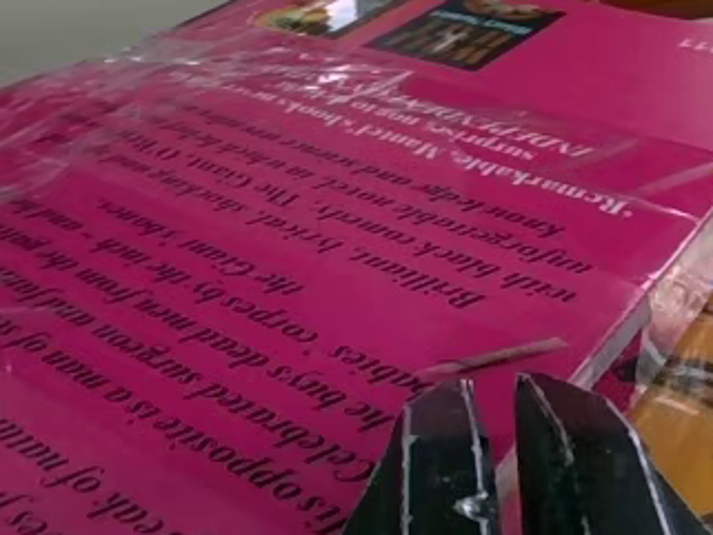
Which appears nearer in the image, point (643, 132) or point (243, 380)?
point (243, 380)

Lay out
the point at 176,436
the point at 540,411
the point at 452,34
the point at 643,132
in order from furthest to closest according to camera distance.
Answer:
the point at 452,34, the point at 643,132, the point at 176,436, the point at 540,411

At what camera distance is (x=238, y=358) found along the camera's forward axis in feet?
0.460

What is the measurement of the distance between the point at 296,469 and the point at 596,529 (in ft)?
0.198

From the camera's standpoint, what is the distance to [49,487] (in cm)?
12.0

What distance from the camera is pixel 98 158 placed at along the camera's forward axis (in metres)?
0.201

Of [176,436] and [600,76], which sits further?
[600,76]

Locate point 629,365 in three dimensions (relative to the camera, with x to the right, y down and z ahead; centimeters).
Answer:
(4.7, 1.7, 14.6)

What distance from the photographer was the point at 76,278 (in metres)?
0.163

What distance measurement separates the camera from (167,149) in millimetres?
202

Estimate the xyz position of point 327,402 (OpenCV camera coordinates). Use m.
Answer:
(-0.004, 0.020, 0.129)

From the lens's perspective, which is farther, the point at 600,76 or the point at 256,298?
the point at 600,76

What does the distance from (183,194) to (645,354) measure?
98 mm

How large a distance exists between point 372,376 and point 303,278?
30 mm

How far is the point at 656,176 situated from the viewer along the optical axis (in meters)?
0.172

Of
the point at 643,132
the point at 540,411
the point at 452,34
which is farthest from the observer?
the point at 452,34

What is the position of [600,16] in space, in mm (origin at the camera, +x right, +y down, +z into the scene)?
(70, -72, 247)

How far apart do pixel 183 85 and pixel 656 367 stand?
0.463 feet

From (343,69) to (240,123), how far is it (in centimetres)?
3.7

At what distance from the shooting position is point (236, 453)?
4.82 inches

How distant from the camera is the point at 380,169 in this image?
0.609 feet

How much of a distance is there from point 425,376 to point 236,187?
7.2cm

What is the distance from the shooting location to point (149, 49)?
10.12 inches
